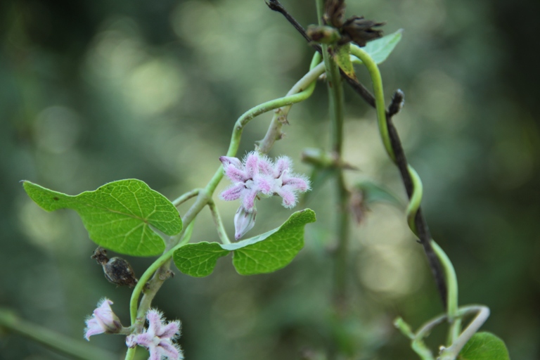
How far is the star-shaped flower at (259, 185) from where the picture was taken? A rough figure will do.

16 centimetres.

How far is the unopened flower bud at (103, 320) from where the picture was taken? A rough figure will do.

16 centimetres.

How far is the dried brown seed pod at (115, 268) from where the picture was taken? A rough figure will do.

16 centimetres.

